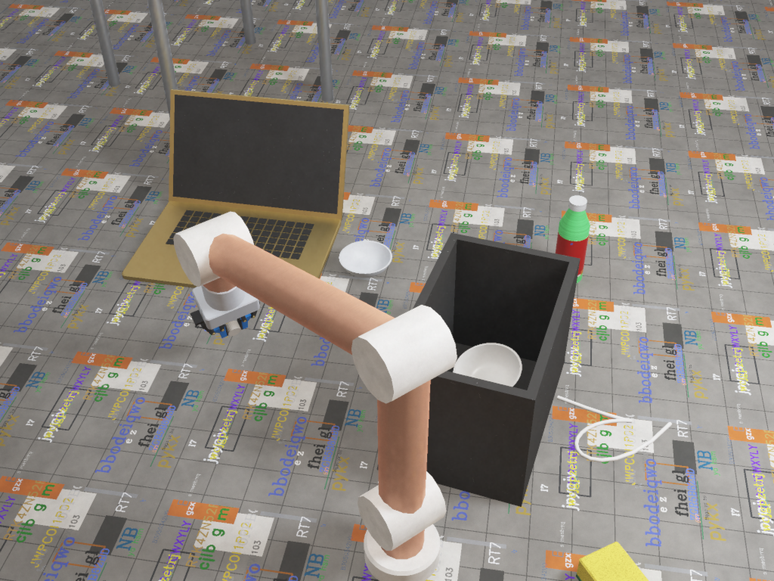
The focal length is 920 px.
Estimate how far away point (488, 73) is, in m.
2.27
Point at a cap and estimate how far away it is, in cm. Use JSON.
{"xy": [233, 328], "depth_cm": 144.6}
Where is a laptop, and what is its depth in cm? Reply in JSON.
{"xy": [250, 178], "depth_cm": 181.2}
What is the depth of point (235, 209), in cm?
182.7
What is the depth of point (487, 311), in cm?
147.2
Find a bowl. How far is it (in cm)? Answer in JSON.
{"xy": [490, 364], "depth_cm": 140.5}
